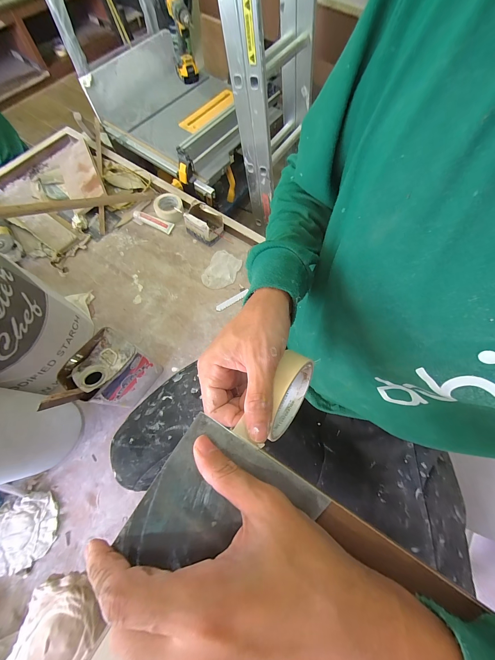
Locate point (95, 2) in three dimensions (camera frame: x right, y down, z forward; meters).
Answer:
(-0.804, -1.736, 1.317)

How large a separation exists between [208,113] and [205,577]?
143.5 centimetres

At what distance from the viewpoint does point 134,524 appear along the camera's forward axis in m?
0.16

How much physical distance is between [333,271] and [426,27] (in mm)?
170

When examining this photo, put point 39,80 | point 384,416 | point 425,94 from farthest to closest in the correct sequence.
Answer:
point 39,80
point 384,416
point 425,94

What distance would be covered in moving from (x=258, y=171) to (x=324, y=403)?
0.94 metres

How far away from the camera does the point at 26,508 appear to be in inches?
24.65

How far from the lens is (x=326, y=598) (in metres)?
0.12

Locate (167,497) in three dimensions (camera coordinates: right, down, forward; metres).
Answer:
(-0.055, 0.115, 0.172)

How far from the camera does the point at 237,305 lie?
89.4cm

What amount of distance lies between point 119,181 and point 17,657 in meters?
1.26

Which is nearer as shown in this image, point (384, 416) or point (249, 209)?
point (384, 416)

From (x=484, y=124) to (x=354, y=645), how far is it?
10.77 inches

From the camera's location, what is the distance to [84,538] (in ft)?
2.07

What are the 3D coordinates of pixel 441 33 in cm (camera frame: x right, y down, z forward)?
(10.7, -16.3, 13.7)

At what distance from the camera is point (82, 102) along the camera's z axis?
152.1 cm

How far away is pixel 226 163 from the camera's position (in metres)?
1.02

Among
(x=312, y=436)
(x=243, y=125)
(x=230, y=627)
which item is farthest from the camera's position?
(x=243, y=125)

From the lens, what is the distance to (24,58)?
131.6 cm

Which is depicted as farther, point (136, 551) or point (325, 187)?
point (325, 187)

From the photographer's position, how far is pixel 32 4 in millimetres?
1133

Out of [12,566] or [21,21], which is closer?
[12,566]

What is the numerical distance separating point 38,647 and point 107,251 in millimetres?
956
